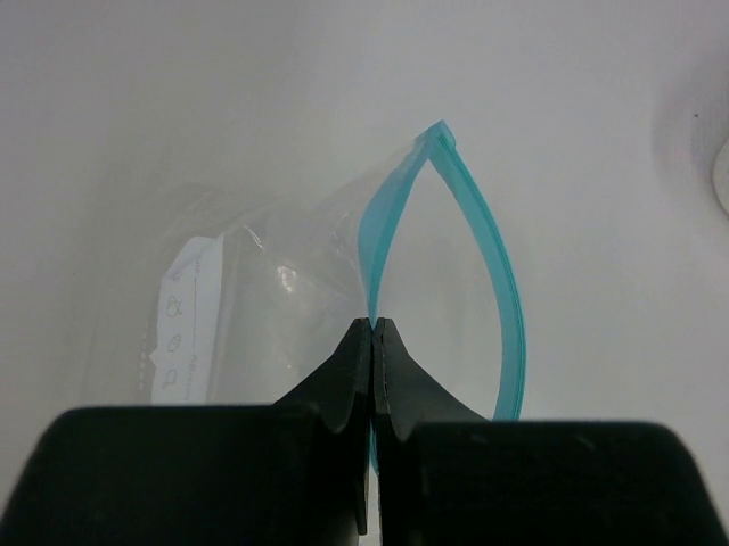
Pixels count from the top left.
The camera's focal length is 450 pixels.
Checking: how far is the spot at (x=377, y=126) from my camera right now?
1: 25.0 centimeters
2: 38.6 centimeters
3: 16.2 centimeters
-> 2: 38.6 centimeters
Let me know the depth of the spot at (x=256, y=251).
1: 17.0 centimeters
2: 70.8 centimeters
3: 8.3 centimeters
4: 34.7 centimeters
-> 4: 34.7 centimeters
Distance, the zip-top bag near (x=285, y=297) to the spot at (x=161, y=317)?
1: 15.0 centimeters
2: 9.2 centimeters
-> 2: 9.2 centimeters
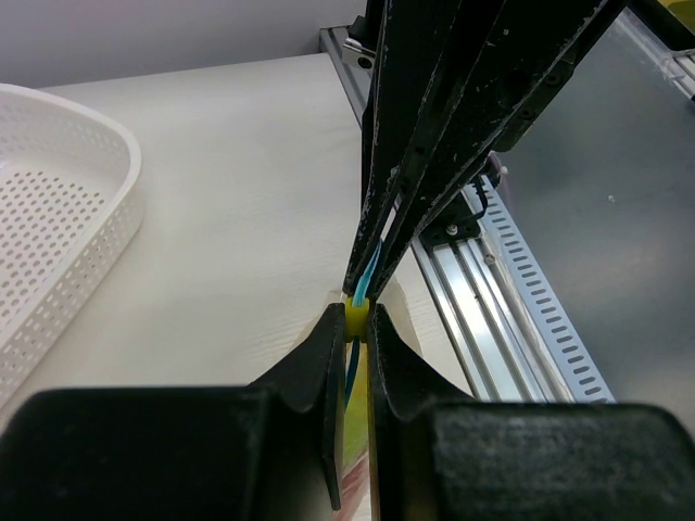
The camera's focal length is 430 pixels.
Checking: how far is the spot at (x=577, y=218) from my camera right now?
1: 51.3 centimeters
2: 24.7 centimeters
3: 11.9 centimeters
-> 1: 51.3 centimeters
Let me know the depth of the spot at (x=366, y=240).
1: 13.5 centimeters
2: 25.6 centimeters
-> 1: 13.5 centimeters
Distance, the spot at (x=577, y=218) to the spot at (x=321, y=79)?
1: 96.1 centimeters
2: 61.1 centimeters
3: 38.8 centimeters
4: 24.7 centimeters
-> 3: 38.8 centimeters
